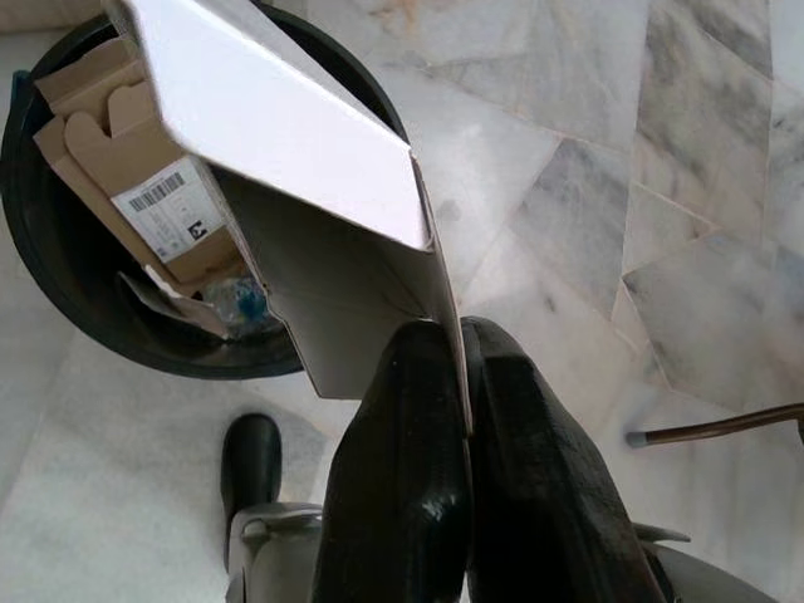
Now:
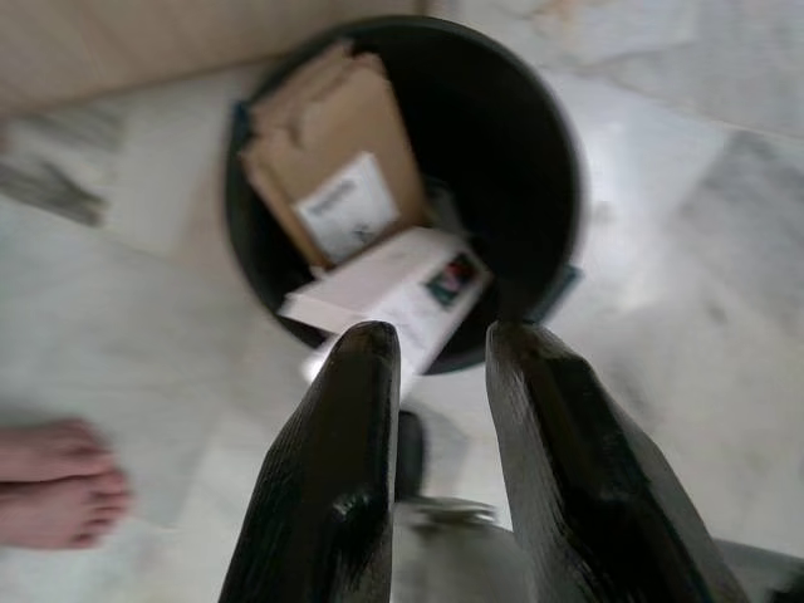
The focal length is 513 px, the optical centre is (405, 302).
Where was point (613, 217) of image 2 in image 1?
[459, 215]
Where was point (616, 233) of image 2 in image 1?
[461, 229]
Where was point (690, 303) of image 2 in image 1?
[528, 294]
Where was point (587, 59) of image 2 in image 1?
[432, 61]
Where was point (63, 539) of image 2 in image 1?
out of view
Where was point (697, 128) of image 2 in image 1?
[531, 134]
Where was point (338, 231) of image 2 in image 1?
[170, 228]
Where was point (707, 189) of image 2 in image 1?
[541, 190]
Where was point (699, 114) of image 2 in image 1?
[532, 121]
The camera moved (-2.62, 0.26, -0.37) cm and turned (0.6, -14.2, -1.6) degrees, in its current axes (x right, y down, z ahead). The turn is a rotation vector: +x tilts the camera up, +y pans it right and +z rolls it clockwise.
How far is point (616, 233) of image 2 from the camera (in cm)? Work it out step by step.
In image 1: (461, 229)
Lens distortion: small
Corrected for the turn = (461, 229) rotated by (-0.6, 14.2, 1.6) degrees = (598, 234)
Disparity in x = 598 - 616 = -18 px
Pixels from centre = 598 - 405 = 193 px
Depth = (focal length × move right - pixels from centre × move ahead) / disparity = (513 × (-2.62) - 193 × (-0.37)) / (-18) = (-1344.06 - (-71.41)) / (-18) = -1272.65 / (-18) = 70.7 cm
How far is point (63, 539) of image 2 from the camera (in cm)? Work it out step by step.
In image 1: out of view, so can't triangulate
Depth by eye ≈ 61.3 cm
